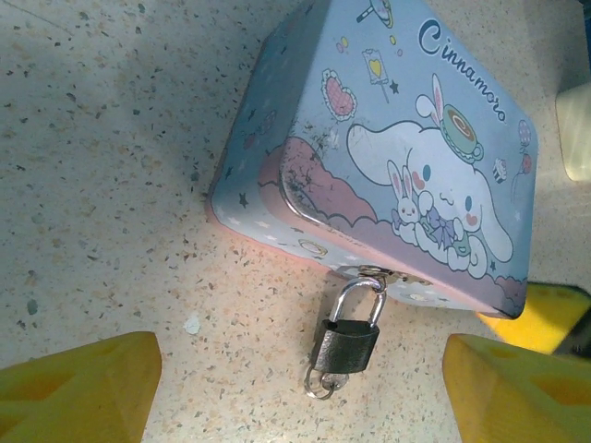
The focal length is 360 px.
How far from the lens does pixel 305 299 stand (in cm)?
20.7

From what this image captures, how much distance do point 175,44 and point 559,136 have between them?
48.9cm

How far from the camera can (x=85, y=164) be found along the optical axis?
150 millimetres

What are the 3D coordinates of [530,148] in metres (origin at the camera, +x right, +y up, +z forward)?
(0.149, 0.046, 0.225)

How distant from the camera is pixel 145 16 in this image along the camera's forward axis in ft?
0.561

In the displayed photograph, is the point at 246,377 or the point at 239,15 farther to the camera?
the point at 239,15

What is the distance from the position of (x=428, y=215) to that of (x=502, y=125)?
9.5 cm

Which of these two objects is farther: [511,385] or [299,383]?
[299,383]

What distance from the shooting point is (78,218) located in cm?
14.7

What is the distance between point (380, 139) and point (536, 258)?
336mm

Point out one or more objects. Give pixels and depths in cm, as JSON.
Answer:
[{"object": "blue cartoon tin", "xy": [388, 157], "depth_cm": 14.8}, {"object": "key", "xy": [325, 380], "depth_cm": 20.7}, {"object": "padlock", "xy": [346, 344], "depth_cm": 18.8}]

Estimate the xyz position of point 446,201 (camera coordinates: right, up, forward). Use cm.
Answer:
(7.1, 0.9, 16.8)

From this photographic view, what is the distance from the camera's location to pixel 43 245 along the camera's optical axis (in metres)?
0.139

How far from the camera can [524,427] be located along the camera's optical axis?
0.201ft

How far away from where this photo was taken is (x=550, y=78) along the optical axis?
0.465 meters

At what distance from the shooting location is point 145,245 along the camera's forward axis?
160mm

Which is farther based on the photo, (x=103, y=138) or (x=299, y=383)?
(x=299, y=383)
